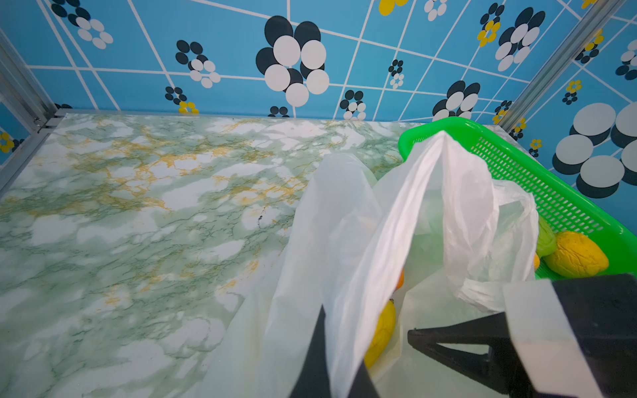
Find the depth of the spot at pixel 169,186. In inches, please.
13.7 inches.

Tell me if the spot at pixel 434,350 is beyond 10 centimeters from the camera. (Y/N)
Y.

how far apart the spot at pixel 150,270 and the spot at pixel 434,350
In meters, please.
0.320 meters.

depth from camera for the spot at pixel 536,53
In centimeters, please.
61.2 centimeters.

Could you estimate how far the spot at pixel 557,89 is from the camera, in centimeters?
64.4 centimeters.

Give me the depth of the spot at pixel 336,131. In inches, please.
20.9 inches.

